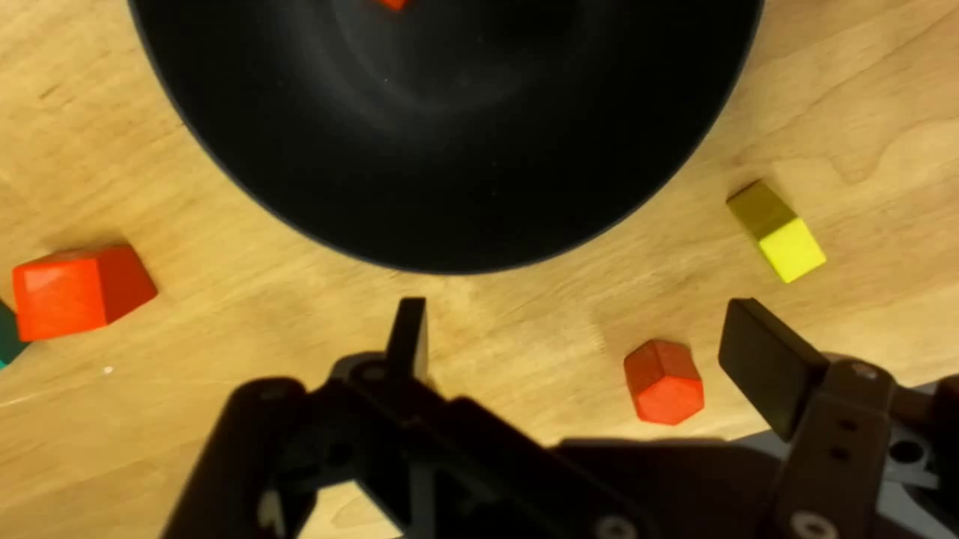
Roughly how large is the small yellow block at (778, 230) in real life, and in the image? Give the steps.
True size ≈ 4.4 cm
Opposite edges: (747, 188), (808, 271)
Size in pixels = sqrt((808 - 747)^2 + (271 - 188)^2) = 103 px
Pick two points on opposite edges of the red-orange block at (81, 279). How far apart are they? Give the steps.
True size ≈ 3.6 cm
Opposite edges: (75, 250), (91, 328)
Size in pixels = sqrt((91 - 75)^2 + (328 - 250)^2) = 80 px
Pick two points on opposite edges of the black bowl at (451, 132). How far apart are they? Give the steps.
True size ≈ 15.2 cm
Opposite edges: (197, 136), (702, 136)
Size in pixels = 702 - 197 = 505 px
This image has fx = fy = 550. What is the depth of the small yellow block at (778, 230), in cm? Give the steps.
Distance from the camera = focal length * true size / size in pixels = 550 * 4.4 / 103 = 23.5 cm
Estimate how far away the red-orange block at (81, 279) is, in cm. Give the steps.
Distance from the camera = focal length * true size / size in pixels = 550 * 3.6 / 80 = 24.8 cm
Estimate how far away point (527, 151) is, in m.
0.219
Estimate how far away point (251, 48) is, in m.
0.185
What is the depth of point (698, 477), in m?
0.087
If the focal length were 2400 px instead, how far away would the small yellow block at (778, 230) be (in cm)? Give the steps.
Distance from the camera = focal length * true size / size in pixels = 2400 * 4.4 / 103 = 102.5 cm
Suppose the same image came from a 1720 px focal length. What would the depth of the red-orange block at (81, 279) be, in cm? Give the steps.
Distance from the camera = focal length * true size / size in pixels = 1720 * 3.6 / 80 = 77.4 cm
